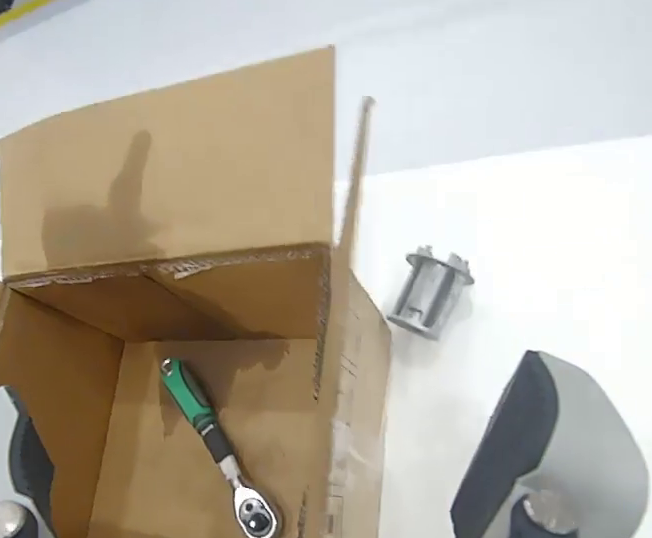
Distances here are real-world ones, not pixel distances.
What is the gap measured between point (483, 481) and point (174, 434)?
0.421 m

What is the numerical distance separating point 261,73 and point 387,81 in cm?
117.0

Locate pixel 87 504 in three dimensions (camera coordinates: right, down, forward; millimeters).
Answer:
(-238, 237, 438)

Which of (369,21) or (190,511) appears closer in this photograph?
(190,511)

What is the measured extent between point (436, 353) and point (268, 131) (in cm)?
22.3

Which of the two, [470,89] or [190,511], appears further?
[470,89]

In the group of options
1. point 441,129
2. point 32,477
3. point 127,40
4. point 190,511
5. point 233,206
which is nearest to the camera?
point 32,477

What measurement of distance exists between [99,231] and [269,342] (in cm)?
18.1

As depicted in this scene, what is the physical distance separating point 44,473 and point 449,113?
132.3cm

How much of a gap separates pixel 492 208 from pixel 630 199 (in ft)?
0.341

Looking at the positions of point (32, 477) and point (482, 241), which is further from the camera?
point (482, 241)

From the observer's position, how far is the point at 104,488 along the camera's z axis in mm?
452

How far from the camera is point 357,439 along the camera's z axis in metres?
0.306

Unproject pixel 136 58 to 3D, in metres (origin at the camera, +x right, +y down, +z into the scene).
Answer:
(-0.709, -0.774, 1.845)

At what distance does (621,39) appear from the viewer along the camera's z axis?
1196 millimetres

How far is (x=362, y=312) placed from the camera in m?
0.318

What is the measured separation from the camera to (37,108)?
6.300ft

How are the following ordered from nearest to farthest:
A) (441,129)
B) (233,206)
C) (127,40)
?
1. (233,206)
2. (441,129)
3. (127,40)

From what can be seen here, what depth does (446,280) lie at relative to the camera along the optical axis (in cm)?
39.6

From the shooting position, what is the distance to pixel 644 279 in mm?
372

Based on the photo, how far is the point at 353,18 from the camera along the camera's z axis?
5.096 feet

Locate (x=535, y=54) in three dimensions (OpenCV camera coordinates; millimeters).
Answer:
(515, -518, 1269)

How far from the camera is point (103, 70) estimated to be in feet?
6.179
